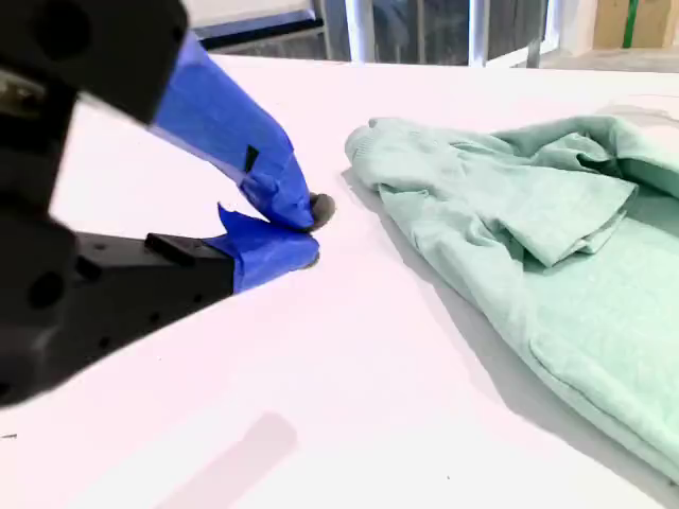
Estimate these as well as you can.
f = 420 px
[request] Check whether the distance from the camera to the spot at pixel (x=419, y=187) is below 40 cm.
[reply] yes
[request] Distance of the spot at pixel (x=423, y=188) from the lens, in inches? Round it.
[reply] 13 in
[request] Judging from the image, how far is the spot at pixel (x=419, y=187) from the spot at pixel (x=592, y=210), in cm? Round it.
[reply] 12 cm
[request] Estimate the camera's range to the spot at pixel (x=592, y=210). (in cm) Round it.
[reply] 27 cm
